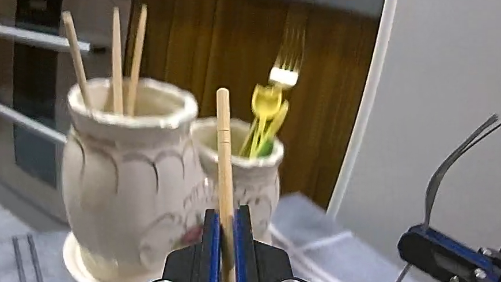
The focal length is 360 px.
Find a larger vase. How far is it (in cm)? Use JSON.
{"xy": [128, 179], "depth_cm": 19.6}
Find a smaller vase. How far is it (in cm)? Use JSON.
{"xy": [258, 173], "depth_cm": 25.4}
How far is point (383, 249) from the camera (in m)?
0.420
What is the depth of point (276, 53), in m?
0.536
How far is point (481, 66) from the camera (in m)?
0.321
